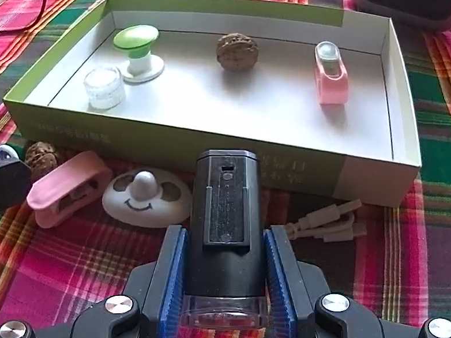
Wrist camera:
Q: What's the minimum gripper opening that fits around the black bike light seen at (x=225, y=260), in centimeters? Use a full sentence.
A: The span of the black bike light seen at (x=225, y=260) from edge to edge is 2.3 centimeters.
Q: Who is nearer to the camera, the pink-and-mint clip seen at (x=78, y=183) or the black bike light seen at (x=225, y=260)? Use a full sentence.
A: Weighing the pink-and-mint clip seen at (x=78, y=183) against the black bike light seen at (x=225, y=260) for camera distance, the nearer is the black bike light.
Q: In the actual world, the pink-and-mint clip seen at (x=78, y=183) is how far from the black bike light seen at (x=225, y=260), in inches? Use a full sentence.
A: The 3D distance between the pink-and-mint clip seen at (x=78, y=183) and the black bike light seen at (x=225, y=260) comes to 3.9 inches.
